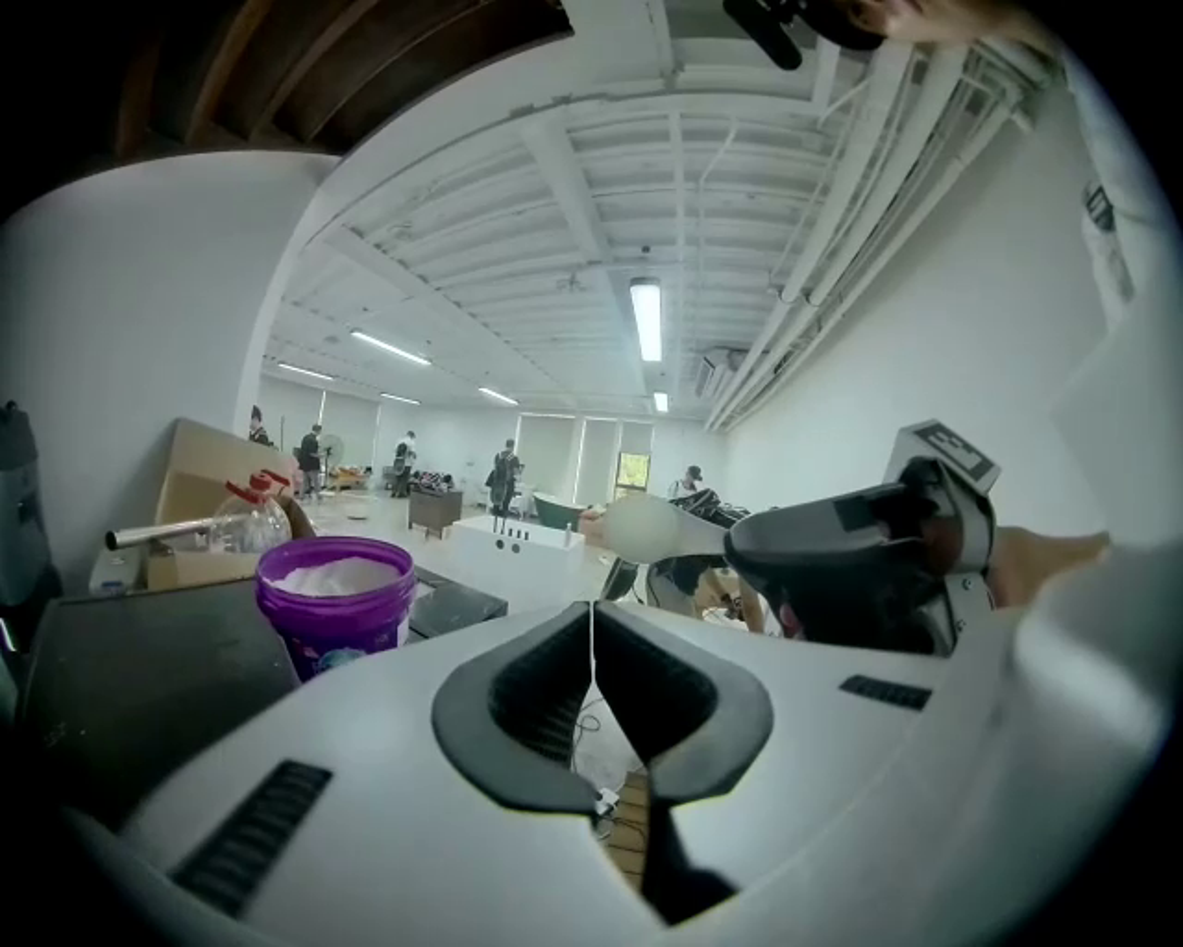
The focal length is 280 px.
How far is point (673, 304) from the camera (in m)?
1.996
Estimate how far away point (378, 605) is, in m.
0.192
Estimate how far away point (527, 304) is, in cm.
247.0
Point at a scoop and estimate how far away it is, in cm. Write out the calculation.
Location: (647, 531)
Opposite edges: (664, 502), (664, 557)
Apparent size = 557 - 502 = 55 px
True size ~ 3.2 cm
Depth = focal length * true size / apparent size = 280 * 3.2 / 55 = 16.3 cm
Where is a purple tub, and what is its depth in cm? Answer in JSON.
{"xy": [372, 626], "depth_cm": 18.4}
